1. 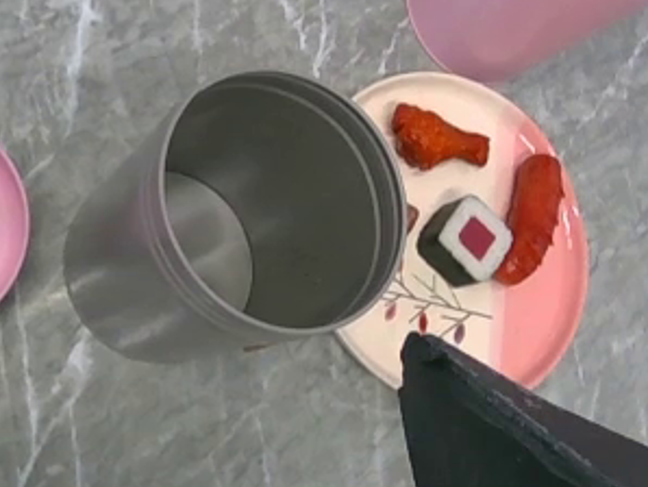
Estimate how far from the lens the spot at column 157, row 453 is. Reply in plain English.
About 17.2 inches.

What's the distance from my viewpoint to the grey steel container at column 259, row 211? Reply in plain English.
Estimated at 17.6 inches.

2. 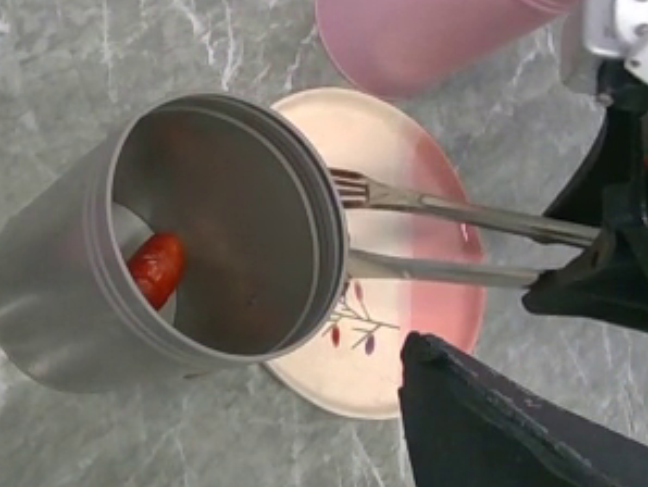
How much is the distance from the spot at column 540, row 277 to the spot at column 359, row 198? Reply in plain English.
I get 4.1 inches.

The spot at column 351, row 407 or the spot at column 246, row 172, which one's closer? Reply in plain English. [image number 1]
The nearer one is the spot at column 246, row 172.

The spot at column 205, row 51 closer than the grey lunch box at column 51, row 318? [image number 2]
No

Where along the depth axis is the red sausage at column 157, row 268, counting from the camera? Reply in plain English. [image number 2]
16.7 inches from the camera.

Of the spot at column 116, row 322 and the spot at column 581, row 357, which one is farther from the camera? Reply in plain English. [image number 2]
The spot at column 581, row 357 is more distant.

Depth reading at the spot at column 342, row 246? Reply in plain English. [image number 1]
15.0 inches from the camera.

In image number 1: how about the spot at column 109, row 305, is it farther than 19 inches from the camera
No

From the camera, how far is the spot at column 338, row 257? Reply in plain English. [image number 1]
15.0 inches from the camera.

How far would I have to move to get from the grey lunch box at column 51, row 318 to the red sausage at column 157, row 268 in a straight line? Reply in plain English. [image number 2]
Close to 3.3 inches.

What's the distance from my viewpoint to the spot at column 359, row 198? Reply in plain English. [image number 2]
About 17.3 inches from the camera.

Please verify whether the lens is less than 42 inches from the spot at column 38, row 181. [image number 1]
Yes

